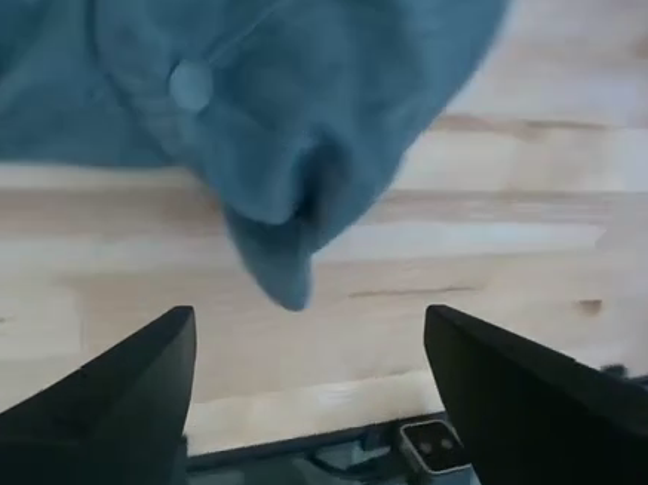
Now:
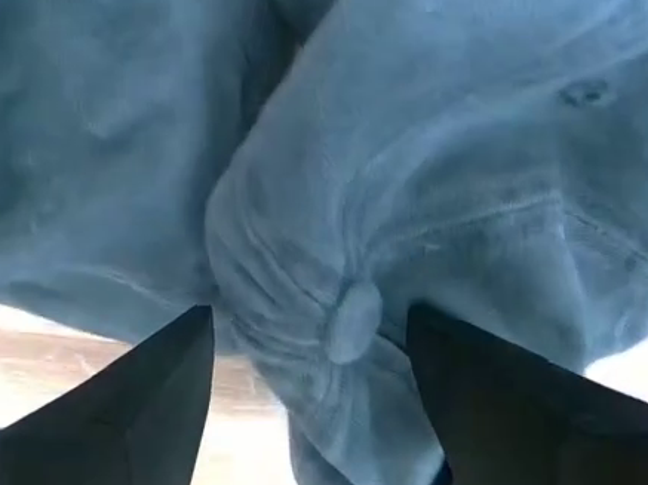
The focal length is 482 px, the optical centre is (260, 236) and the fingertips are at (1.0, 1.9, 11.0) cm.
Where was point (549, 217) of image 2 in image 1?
[309, 5]
